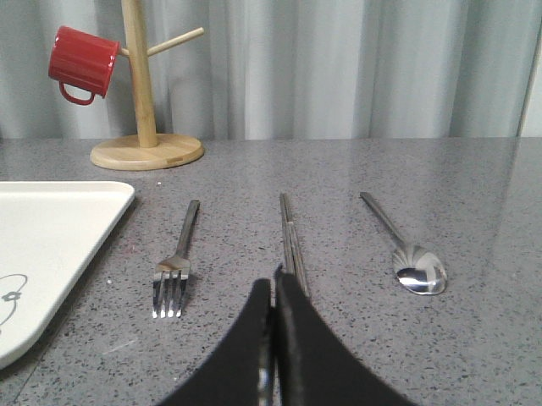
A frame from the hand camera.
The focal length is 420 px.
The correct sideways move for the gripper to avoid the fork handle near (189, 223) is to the right.
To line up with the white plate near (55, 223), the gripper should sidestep left.
